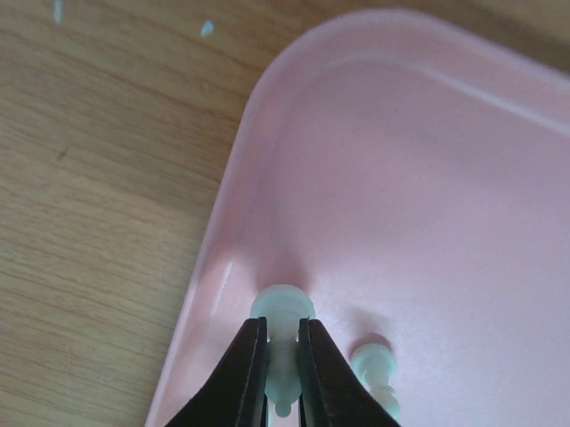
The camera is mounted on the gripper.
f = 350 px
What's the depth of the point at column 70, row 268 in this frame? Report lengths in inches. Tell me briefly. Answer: It's roughly 4.7 in from the lens.
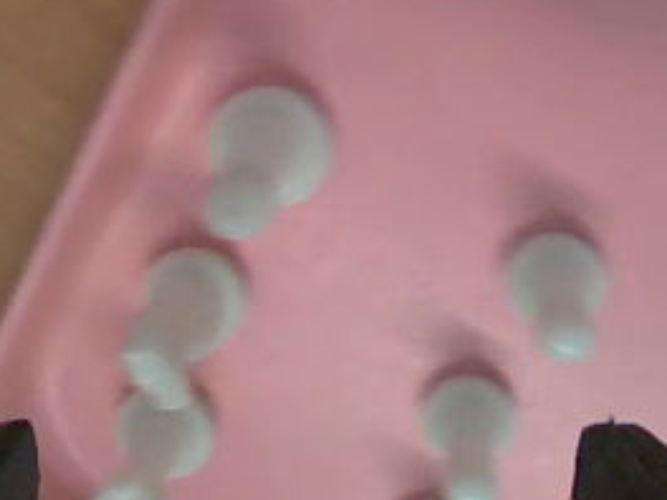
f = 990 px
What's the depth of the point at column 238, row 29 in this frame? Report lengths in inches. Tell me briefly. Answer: It's roughly 6.0 in from the lens.
